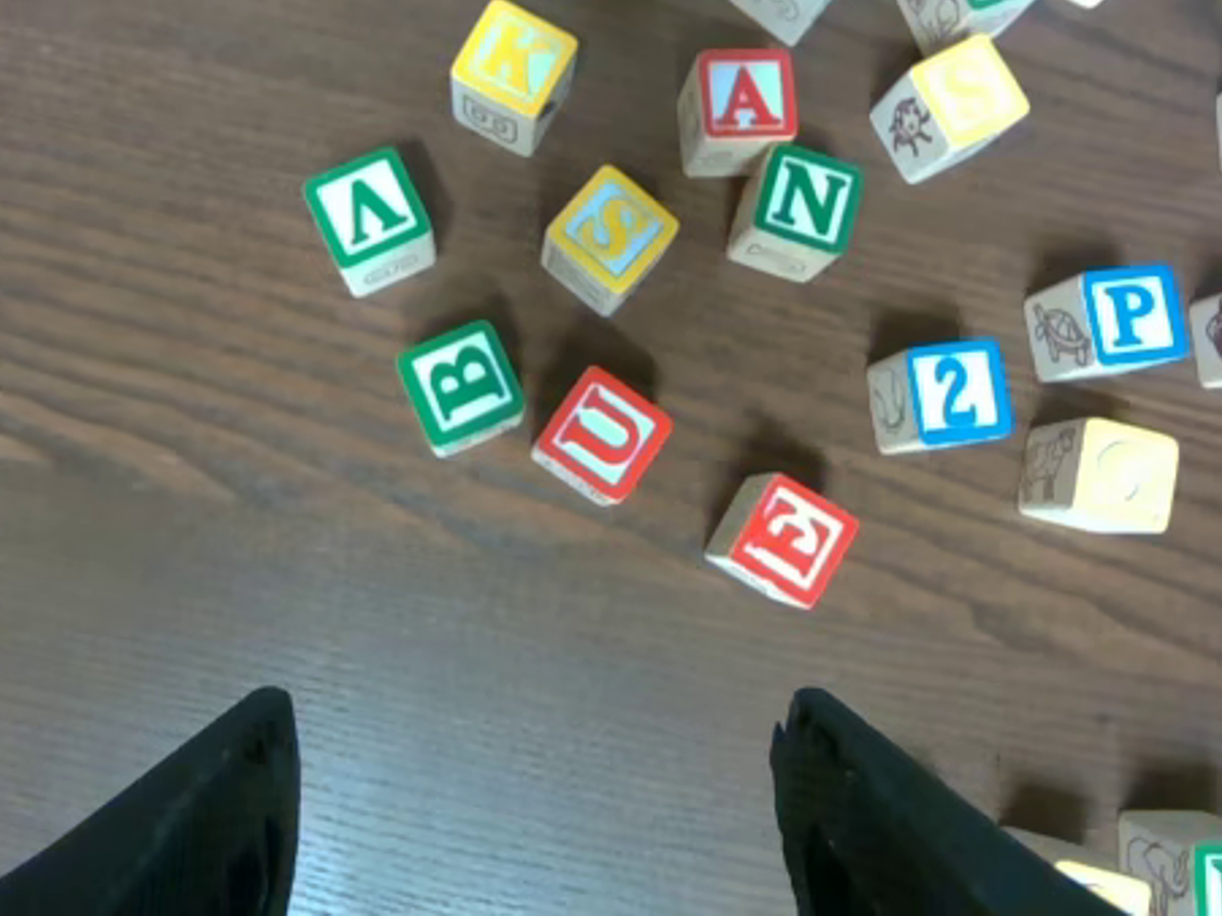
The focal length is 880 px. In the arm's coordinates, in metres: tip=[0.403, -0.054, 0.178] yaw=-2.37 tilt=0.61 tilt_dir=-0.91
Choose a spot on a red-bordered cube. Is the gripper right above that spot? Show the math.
Red-bordered cube: pixel (611, 429)
Spot straight below the gripper: (480, 621)
Gap right in the image ≈ 0.037 m
Gap up in the image ≈ 0.057 m
Image right, in the arm's axes = (cos(yaw), sin(yaw)) = (cos(-2.37), sin(-2.37)) = (-0.717, -0.697)
Image up, in the arm's axes = (-sin(yaw), cos(yaw)) = (0.697, -0.717)
Move = gap right × image right + gap up × image up = 0.037 × (-0.717, -0.697) + 0.057 × (0.697, -0.717) = (0.013, -0.067) m
New position = tip + move = (0.403, -0.054) + (0.013, -0.067) = (0.416, -0.121) m
Length of the move = √(0.013² + (-0.067)²) = 0.068 m
Lined up (within 0.02 m)? 0.068 ≥ 0.02, so no
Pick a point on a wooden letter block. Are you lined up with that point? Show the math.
Wooden letter block: pixel (513, 71)
Spot straight below the gripper: (480, 621)
Gap right in the image ≈ 0.007 m
Gap up in the image ≈ 0.166 m
Image right, in the arm's axes = (cos(yaw), sin(yaw)) = (cos(-2.37), sin(-2.37)) = (-0.717, -0.697)
Image up, in the arm's axes = (-sin(yaw), cos(yaw)) = (0.697, -0.717)
Move = gap right × image right + gap up × image up = 0.007 × (-0.717, -0.697) + 0.166 × (0.697, -0.717) = (0.111, -0.124) m
New position = tip + move = (0.403, -0.054) + (0.111, -0.124) = (0.514, -0.178) m
Length of the move = √(0.111² + (-0.124)²) = 0.166 m
Lined up (within 0.02 m)? 0.166 ≥ 0.02, so no
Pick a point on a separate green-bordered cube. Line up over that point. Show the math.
Separate green-bordered cube: pixel (369, 212)
Spot straight below the gripper: (480, 621)
Gap right in the image ≈ -0.035 m
Gap up in the image ≈ 0.120 m
Image right, in the arm's axes = (cos(yaw), sin(yaw)) = (cos(-2.37), sin(-2.37)) = (-0.717, -0.697)
Image up, in the arm's axes = (-sin(yaw), cos(yaw)) = (0.697, -0.717)
Move = gap right × image right + gap up × image up = -0.035 × (-0.717, -0.697) + 0.120 × (0.697, -0.717) = (0.109, -0.062) m
New position = tip + move = (0.403, -0.054) + (0.109, -0.062) = (0.512, -0.116) m
Length of the move = √(0.109² + (-0.062)²) = 0.125 m
Lined up before moving (within 0.02 m)? 0.125 ≥ 0.02, so no
